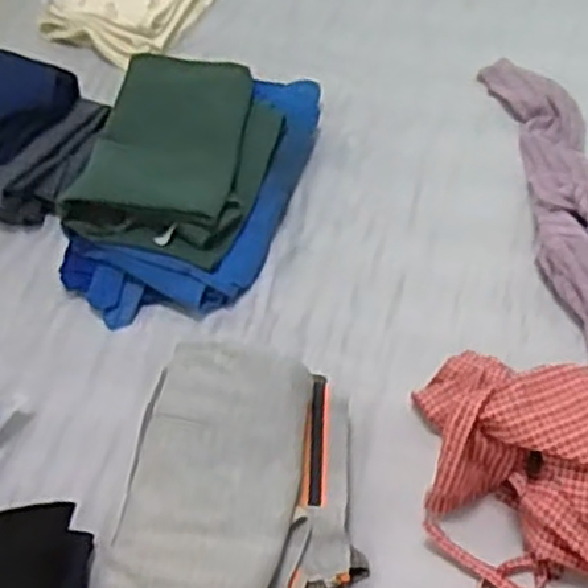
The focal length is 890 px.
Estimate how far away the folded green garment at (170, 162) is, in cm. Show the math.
Edge pixels: (230, 63), (137, 248)
Real size ≈ 24.4 cm
Size in pixels = √((230 − 137)² + (248 − 63)²) = 207 px
Distance from the camera = focal length × real size / size in pixels = 890 × 24.4 / 207 = 104.9 cm
